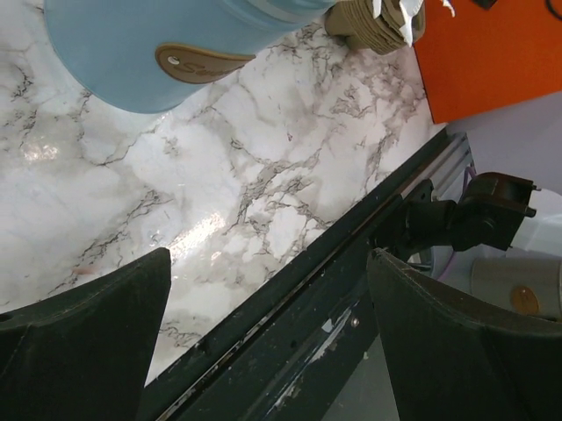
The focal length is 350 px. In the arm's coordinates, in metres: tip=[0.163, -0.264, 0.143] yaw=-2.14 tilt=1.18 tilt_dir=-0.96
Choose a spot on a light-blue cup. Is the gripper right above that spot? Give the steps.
Light-blue cup: at (106, 41)
Spot straight below the gripper: (148, 261)
Offset right in the picture ≈ -0.054 m
Offset up in the picture ≈ 0.114 m
Picture right, in the arm's axes = (cos(yaw), sin(yaw)) = (cos(-2.14), sin(-2.14)) = (-0.539, -0.842)
Picture up, in the arm's axes = (-sin(yaw), cos(yaw)) = (0.842, -0.539)
Move = offset right * picture right + offset up * picture up = -0.054 * (-0.539, -0.842) + 0.114 * (0.842, -0.539) = (0.125, -0.016) m
New position = tip + move = (0.163, -0.264) + (0.125, -0.016) = (0.288, -0.280) m
Distance to move = sqrt(0.125^2 + (-0.016)^2) = 0.126 m
Lined up (within 0.02 m)? 0.126 >= 0.02, so no
